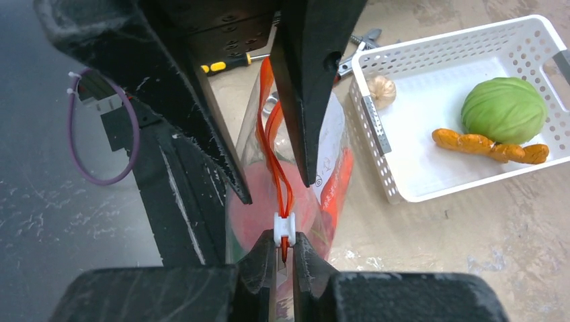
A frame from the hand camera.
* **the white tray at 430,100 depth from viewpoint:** 46 cm
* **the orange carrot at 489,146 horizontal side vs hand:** right
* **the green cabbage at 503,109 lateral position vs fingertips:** right by 28 cm
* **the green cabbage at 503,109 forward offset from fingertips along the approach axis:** 23 cm
